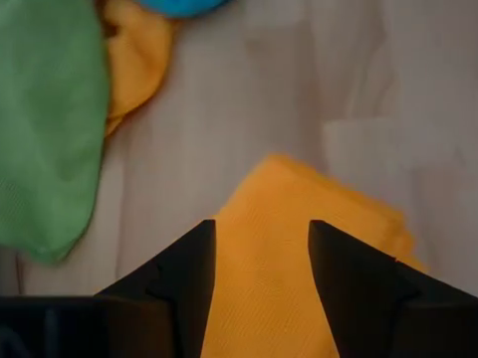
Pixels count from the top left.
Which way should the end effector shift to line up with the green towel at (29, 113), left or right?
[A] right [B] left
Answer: [B]
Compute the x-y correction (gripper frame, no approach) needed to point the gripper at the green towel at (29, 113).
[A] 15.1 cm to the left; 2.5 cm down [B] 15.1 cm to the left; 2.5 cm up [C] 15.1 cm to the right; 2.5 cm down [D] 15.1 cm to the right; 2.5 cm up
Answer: [B]
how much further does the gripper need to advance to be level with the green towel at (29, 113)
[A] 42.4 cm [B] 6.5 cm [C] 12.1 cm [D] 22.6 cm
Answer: [C]
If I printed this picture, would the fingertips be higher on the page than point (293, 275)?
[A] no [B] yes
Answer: [B]
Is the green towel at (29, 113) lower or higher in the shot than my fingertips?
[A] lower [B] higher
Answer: [B]
